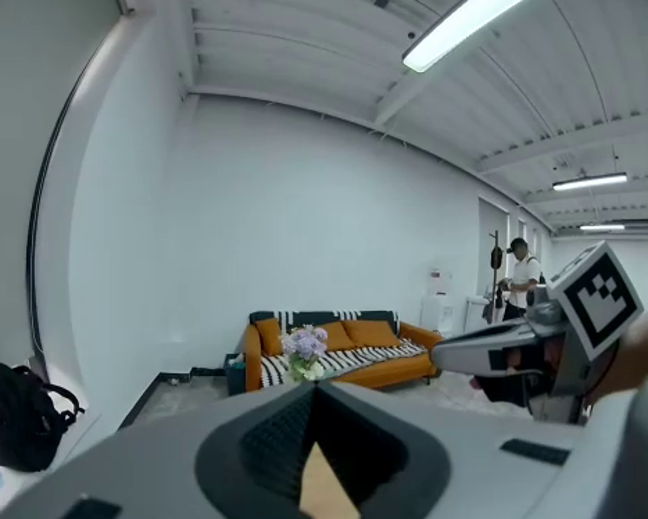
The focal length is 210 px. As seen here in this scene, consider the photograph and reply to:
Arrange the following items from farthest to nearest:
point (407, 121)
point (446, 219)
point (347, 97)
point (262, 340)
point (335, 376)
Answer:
point (446, 219) → point (407, 121) → point (347, 97) → point (262, 340) → point (335, 376)

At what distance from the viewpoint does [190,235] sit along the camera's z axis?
62.29 inches

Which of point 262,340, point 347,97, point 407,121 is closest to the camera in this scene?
point 262,340

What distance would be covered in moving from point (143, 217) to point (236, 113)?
132.7 centimetres

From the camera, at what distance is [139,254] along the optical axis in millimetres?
1127

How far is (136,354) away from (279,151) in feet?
6.69

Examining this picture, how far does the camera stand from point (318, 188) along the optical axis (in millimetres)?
2003

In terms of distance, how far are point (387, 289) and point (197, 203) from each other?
6.719 feet

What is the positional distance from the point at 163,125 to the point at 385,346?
2557 millimetres

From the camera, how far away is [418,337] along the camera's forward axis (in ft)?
6.09

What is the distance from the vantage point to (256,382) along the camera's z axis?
3.769 ft

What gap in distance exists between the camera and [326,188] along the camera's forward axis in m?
2.03

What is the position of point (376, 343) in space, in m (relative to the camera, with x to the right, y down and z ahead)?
(0.462, 0.718, 1.698)

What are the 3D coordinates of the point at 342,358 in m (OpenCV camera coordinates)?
(0.140, 0.733, 1.446)

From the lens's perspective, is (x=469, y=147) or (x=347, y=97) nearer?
(x=347, y=97)

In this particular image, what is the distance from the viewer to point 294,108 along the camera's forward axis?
6.413ft

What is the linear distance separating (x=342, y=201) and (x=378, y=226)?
474mm

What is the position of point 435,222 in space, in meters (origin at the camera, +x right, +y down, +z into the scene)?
(1.406, -0.485, 2.521)

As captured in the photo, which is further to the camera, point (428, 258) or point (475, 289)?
point (475, 289)

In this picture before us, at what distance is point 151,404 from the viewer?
101.3 cm

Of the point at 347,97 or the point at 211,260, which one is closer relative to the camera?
the point at 211,260

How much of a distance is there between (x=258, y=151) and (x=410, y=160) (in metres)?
1.78

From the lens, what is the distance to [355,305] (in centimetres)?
209.8
